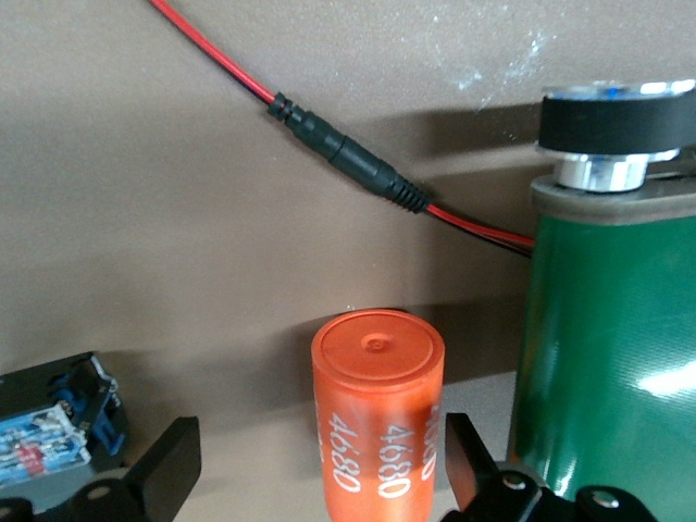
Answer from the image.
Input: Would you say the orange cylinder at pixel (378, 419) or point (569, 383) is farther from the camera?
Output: orange cylinder at pixel (378, 419)
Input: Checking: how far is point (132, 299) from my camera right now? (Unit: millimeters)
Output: 146
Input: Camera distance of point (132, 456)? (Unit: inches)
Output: 6.8
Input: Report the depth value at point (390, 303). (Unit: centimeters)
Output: 16.7
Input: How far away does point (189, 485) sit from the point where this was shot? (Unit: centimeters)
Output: 14.1
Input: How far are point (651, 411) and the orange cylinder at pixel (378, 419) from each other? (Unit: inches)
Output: 3.1
